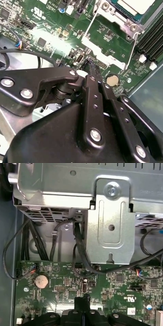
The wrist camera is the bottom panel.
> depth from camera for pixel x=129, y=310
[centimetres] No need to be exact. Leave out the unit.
22
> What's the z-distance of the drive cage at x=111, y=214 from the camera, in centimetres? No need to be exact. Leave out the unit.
14
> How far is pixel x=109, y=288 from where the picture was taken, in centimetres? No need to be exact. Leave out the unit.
22
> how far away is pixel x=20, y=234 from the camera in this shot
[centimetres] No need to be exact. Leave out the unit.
21
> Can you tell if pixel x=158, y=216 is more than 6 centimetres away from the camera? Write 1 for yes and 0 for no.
1
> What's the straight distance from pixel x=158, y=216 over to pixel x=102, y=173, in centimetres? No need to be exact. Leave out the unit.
8
